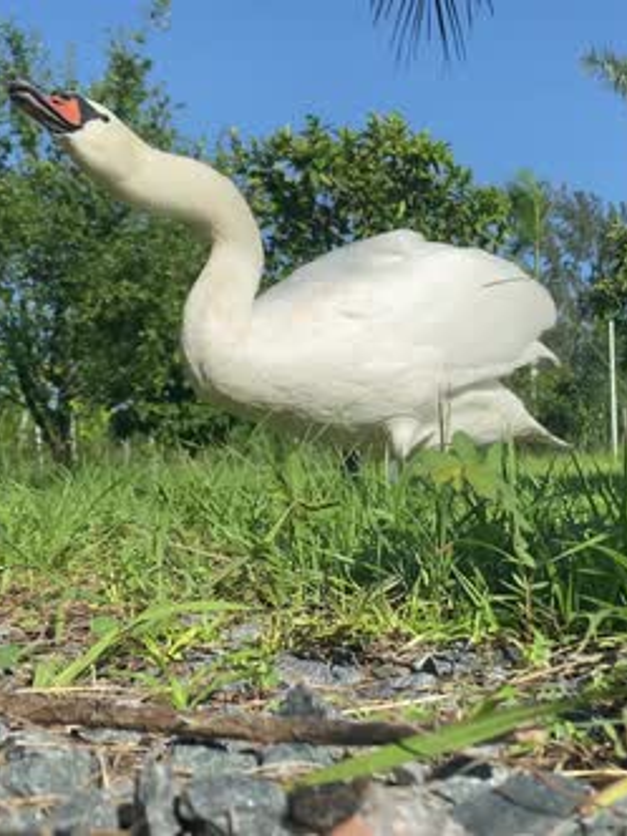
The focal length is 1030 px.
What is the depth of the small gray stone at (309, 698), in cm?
40.6
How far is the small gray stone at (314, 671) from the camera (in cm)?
50.0
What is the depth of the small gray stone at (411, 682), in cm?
46.9
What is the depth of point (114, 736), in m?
0.39
